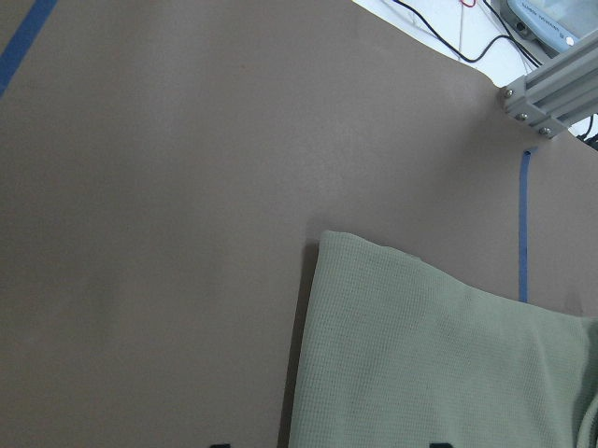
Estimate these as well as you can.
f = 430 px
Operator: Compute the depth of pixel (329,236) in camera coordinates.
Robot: Pixel (329,236) has a depth from the camera of 28.7cm.
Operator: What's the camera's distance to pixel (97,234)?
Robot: Pixel (97,234) has a depth from the camera of 23.2cm.
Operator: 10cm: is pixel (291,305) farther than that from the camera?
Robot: yes
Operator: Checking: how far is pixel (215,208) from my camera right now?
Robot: Pixel (215,208) lies at roughly 26.5cm from the camera.
